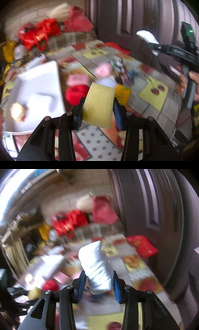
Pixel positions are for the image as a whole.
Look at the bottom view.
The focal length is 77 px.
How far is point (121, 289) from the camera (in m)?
0.077
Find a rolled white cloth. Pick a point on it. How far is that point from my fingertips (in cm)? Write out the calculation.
Where the fingertips would meet: at (99, 273), depth ≈ 12.9 cm
Rolled white cloth: at (98, 268), depth ≈ 10.6 cm
Forward = object depth − fingertip depth = 10.6 − 12.9 = -2.3 cm
Right of the fingertips ≈ -0.2 cm
Down from the fingertips ≈ -1.5 cm
Straight-line distance = √(forward² + right² + down²) = √((-2.3)² + (-0.2)² + (-1.5)²) = 2.8 cm
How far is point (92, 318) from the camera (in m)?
0.159
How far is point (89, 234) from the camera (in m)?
0.819
